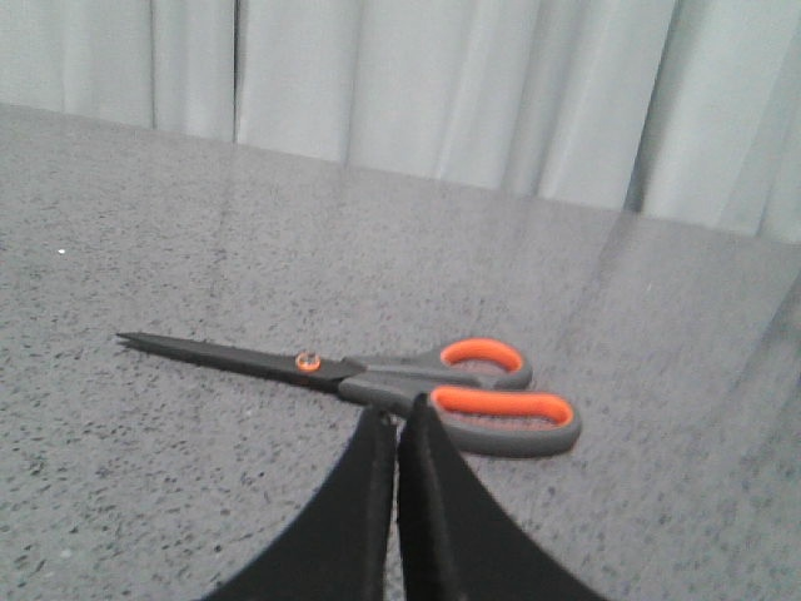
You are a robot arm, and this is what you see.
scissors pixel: x=413, y=381
